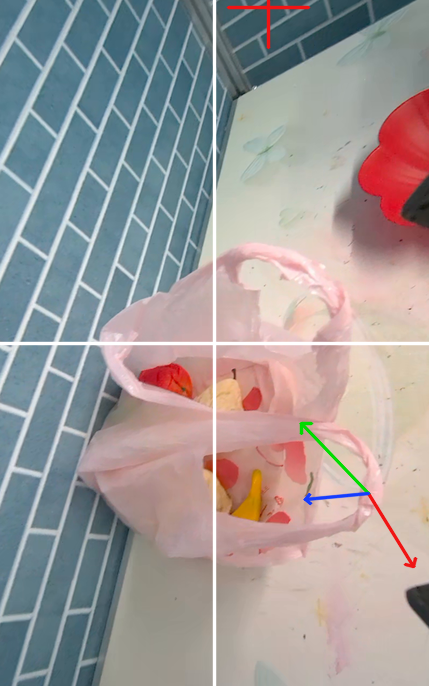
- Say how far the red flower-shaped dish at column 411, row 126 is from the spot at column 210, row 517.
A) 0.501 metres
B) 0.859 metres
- A
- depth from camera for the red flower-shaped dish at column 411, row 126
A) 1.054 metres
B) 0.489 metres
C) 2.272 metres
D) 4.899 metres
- B
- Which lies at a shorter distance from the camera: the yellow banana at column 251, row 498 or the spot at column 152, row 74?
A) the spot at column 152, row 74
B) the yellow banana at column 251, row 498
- B
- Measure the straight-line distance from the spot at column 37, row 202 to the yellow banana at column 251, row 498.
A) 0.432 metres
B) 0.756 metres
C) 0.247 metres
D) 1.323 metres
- A
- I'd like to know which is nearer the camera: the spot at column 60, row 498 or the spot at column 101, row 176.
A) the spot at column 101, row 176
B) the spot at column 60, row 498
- B
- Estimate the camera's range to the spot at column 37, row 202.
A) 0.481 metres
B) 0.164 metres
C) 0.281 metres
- A
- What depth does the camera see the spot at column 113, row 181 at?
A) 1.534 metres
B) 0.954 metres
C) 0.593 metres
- C
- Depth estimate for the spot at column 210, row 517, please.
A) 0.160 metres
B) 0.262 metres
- B
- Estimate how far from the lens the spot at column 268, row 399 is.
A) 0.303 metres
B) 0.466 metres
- B
